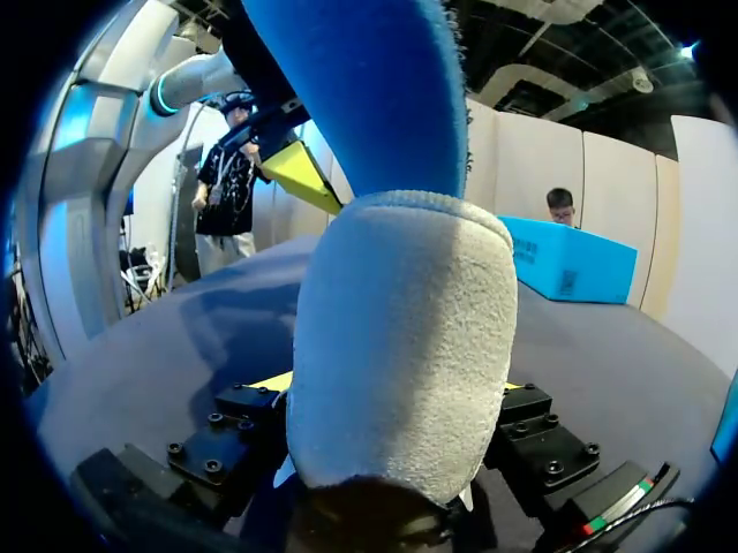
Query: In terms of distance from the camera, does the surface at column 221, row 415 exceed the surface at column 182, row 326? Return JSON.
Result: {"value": false}
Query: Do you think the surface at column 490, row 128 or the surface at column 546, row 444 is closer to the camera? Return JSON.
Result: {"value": "surface at column 546, row 444"}
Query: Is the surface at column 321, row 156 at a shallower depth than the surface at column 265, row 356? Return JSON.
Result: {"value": false}
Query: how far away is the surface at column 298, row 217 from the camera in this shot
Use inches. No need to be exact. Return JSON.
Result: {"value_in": 75}
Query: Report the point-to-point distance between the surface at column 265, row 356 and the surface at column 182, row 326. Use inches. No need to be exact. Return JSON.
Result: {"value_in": 5}
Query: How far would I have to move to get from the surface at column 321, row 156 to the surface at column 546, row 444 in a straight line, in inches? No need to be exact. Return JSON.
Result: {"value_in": 84}
